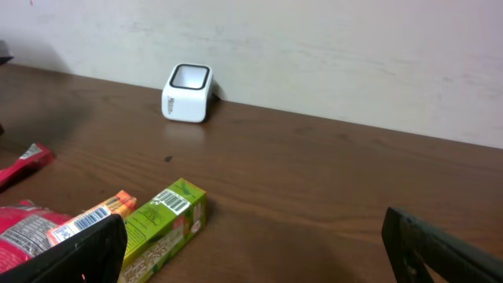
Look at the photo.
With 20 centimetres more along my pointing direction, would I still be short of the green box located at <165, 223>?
no
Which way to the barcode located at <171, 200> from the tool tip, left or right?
left
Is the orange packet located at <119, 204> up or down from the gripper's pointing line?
down
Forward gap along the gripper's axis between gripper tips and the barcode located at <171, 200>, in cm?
13.1 centimetres
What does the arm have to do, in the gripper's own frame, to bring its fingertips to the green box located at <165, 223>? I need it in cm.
7.5 centimetres left, then 9.0 centimetres down, then 10.3 centimetres forward
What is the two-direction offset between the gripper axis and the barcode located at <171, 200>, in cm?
7.7 centimetres left, then 8.6 centimetres down
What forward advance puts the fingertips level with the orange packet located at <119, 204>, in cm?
12.2 centimetres
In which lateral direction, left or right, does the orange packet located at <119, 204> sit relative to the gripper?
left
